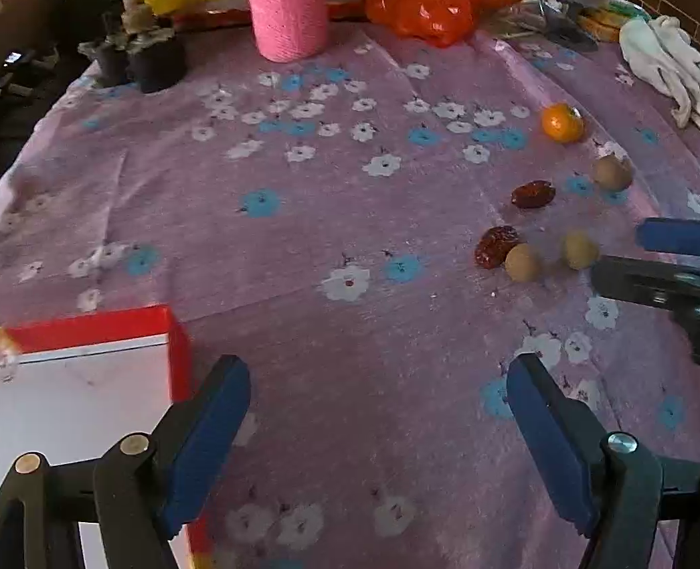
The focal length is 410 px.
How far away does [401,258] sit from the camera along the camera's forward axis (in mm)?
231

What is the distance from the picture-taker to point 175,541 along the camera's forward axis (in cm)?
14.4

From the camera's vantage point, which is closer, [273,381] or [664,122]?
[273,381]

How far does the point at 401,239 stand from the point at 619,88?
316mm

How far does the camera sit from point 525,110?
0.31 m

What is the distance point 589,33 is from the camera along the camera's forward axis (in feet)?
1.35

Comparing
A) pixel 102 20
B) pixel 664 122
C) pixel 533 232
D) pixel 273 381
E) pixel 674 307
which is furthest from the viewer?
pixel 102 20

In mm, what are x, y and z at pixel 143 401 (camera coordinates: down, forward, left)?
(59, 181, 102)

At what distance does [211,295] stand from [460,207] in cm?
15.9

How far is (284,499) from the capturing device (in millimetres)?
161

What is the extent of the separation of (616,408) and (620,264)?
3.05 inches

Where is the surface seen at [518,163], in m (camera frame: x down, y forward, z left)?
(-0.087, 0.273, -0.122)

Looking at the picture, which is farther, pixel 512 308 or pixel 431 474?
pixel 512 308

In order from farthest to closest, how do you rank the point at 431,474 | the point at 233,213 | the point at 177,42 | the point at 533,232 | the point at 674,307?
the point at 177,42
the point at 233,213
the point at 533,232
the point at 431,474
the point at 674,307

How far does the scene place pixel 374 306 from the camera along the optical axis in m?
0.21

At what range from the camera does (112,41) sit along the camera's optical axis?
34.9 centimetres

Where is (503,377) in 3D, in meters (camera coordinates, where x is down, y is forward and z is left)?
(0.046, 0.187, -0.073)

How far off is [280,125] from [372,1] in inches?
8.04

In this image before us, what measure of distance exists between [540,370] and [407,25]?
409 millimetres

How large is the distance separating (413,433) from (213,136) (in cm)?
26.9

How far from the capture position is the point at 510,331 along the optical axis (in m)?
0.20

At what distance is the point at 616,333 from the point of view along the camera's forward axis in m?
0.19
